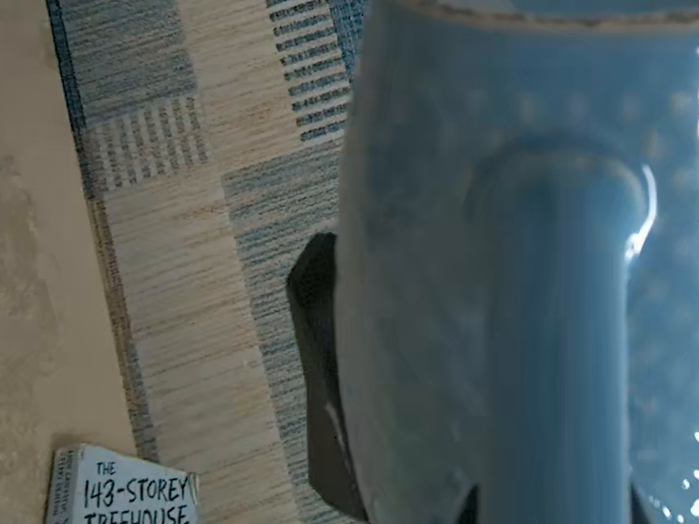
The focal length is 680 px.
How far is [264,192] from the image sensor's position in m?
0.726

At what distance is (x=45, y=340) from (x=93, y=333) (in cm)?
6.1

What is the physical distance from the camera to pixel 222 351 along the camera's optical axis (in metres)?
0.740

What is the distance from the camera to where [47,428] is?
0.605 metres

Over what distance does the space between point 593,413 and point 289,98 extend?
684mm

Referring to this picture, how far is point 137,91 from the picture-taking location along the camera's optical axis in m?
0.751

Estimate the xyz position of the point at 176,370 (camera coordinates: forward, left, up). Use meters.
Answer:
(0.750, 0.148, -0.087)

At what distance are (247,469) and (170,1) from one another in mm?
433

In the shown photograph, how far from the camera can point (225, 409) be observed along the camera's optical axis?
0.741 metres

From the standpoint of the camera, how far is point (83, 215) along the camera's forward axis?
703 mm

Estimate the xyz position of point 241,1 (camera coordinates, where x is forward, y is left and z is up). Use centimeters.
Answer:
(72.5, 10.5, 25.0)

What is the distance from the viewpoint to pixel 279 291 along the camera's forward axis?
2.383 ft

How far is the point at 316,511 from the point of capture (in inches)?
28.51

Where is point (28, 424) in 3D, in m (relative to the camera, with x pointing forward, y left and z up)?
(0.590, 0.207, -0.097)

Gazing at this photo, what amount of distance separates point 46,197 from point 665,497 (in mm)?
646

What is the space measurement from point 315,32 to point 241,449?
38.0cm

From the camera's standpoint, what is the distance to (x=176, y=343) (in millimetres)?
749
